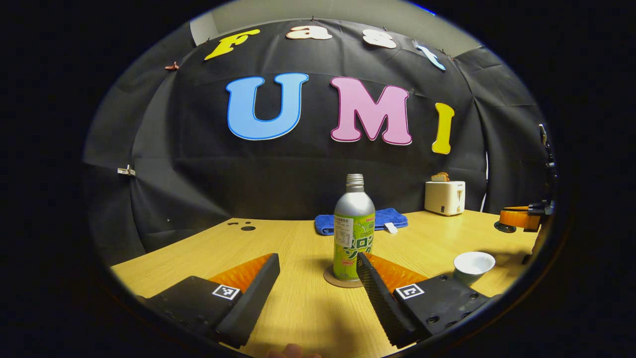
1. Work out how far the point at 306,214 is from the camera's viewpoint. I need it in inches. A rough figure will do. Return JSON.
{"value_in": 22}
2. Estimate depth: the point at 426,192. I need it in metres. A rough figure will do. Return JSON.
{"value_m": 0.61}
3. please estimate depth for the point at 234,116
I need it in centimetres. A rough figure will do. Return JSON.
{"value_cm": 48}
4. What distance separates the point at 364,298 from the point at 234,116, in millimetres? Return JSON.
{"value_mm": 675}
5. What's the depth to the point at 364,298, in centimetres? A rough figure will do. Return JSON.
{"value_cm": 17}
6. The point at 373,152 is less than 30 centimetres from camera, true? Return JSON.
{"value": false}
